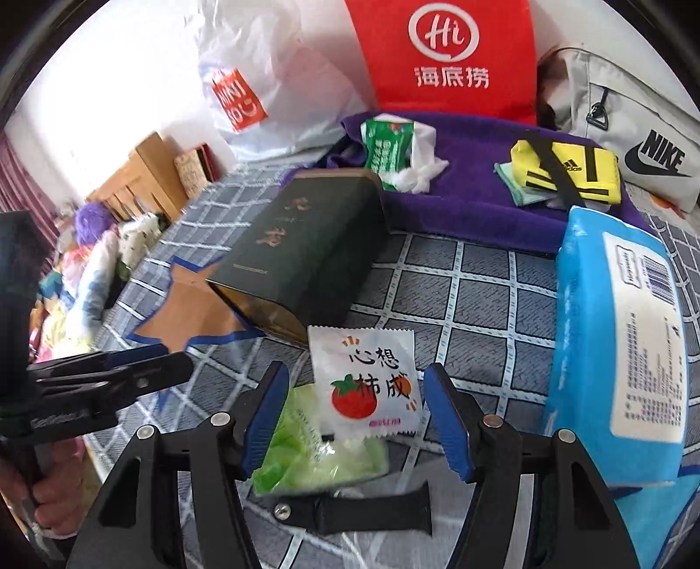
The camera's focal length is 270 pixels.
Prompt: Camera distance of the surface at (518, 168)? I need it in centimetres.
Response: Close to 18.4 cm.

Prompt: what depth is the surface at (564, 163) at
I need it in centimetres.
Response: It's 16.7 cm away.

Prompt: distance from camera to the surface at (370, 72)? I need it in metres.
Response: Close to 0.273 m.

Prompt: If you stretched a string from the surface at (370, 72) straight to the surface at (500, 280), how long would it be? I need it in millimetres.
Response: ~325 mm

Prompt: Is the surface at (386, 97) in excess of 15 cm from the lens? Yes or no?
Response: Yes.

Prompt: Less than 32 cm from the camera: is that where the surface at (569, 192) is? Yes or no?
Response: Yes.

